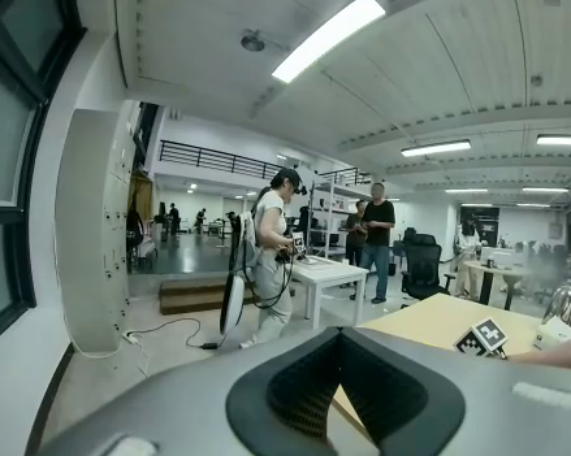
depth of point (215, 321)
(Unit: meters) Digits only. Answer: 1.99
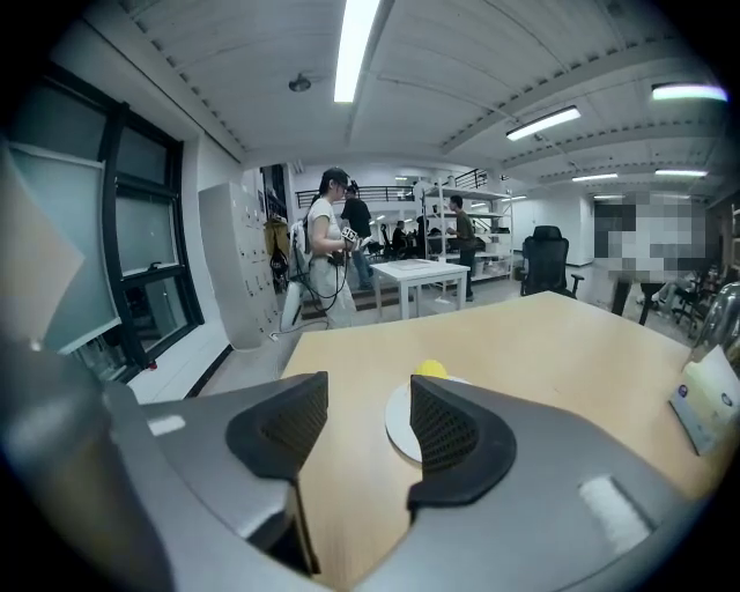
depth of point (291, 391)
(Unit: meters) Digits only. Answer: 0.07
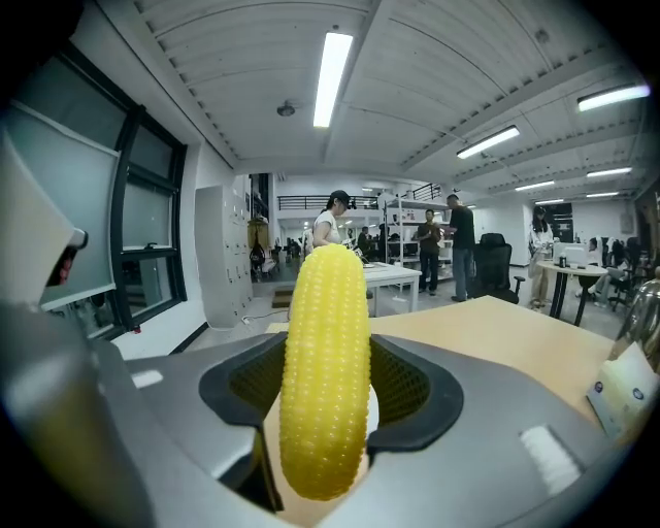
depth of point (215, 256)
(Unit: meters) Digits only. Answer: 1.64
